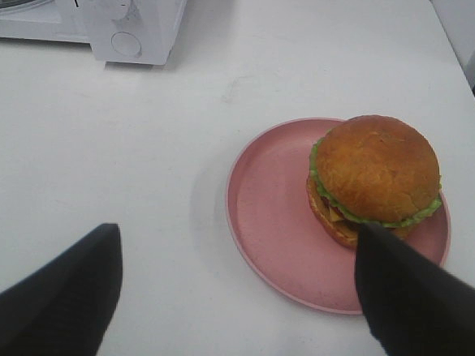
Operator: Is the burger on the left or right of the gripper as seen in the photo?
Robot: Hmm, right.
Operator: The gripper needs to line up with the pink plate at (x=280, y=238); what side-to-side move does that take? Use millimeters. Roughly is fine.
Robot: It comes to 43 mm to the right.
Operator: How far must I push the gripper forward so the fingertips line up with the pink plate? Use millimeters. Roughly is fine.
Robot: Close to 225 mm.
Operator: Tell me how much farther the gripper must advance to line up with the burger. Use millimeters. Roughly is fine.
Robot: 194 mm or so.
